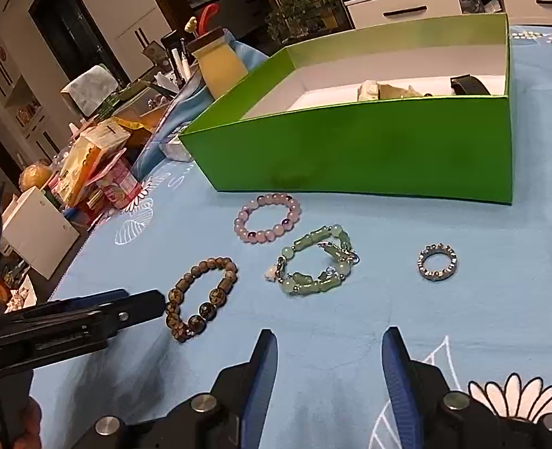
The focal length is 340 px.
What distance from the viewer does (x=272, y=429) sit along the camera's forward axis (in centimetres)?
14.7

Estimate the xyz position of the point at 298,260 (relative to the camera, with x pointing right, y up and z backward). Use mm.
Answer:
(14, -24, -223)

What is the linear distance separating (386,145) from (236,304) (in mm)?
140

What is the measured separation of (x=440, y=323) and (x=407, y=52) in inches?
11.90

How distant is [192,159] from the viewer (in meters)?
0.45

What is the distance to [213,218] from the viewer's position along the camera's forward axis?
31.5cm

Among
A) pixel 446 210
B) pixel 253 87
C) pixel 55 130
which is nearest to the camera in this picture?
pixel 446 210

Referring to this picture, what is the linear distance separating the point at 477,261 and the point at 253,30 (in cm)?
392.5

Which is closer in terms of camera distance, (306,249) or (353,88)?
(306,249)

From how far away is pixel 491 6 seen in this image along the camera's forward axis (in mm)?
1246

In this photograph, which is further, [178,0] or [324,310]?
[178,0]

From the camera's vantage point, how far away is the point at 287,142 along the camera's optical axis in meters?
0.24

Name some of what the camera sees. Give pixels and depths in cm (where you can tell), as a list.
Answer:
- small metal ring (438,263)
- pale green bead bracelet (317,267)
- green box (365,152): 20.7 cm
- brown wooden-bead bracelet (201,298)

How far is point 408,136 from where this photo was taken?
0.18 meters

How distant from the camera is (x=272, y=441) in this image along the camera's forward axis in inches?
5.64

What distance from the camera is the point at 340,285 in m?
0.19

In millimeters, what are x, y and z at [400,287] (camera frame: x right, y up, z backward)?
(67, -34, -172)

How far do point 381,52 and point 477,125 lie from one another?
0.784 feet
